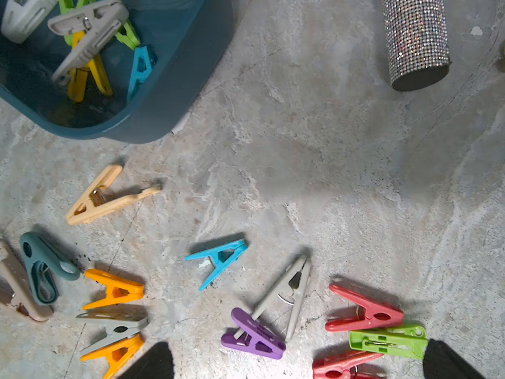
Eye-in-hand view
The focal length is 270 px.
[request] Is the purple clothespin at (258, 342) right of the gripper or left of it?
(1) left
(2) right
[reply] 1
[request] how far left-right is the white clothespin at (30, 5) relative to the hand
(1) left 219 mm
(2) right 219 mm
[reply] 1
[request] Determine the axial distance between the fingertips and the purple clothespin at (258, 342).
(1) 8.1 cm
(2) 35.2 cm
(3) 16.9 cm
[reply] 1
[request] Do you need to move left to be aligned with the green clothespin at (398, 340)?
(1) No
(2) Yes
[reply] 1
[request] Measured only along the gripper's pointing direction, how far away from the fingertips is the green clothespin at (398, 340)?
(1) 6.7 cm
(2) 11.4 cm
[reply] 1
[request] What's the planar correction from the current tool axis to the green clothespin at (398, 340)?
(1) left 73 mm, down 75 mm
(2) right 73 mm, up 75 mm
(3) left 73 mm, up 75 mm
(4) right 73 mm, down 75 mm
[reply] 4
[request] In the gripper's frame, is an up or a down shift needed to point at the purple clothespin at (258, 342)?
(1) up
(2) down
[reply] 2
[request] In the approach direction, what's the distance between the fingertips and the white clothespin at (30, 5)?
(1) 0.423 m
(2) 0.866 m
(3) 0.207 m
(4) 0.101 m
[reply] 3
